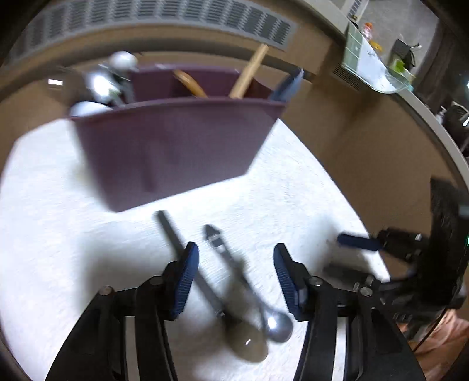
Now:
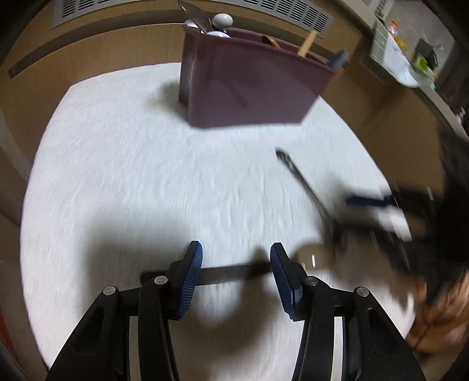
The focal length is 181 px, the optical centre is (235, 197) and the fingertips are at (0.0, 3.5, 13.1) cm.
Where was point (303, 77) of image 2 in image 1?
[237, 123]
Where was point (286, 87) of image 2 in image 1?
[216, 139]
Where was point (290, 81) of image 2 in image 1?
[218, 134]
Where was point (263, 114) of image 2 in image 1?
[190, 180]
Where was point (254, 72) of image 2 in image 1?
[160, 137]
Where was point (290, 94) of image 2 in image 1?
[223, 148]
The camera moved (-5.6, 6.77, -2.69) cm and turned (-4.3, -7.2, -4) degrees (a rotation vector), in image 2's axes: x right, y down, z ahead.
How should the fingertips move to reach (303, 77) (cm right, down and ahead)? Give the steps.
Same point in image 1: (237, 123)
Lens distortion: too large to triangulate
Depth: about 16.6 cm
Right of the camera: about 8.0 cm
Down from the camera: about -14.2 cm
From the fingertips = (right, down, depth) - fingertips = (8.0, -14.2, 16.6) - (0.0, 3.5, 13.1) = (8.0, -17.7, 3.5) cm
Between the fingers? no
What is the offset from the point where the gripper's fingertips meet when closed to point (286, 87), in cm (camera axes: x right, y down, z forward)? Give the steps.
Same point in image 1: (216, 139)
Lens distortion: too large to triangulate
Depth: about 17.4 cm
Right of the camera: about 6.0 cm
Down from the camera: about -12.8 cm
From the fingertips = (right, down, depth) - fingertips = (6.0, -12.8, 17.4) - (0.0, 3.5, 13.1) = (6.0, -16.3, 4.3) cm
Between the fingers? no
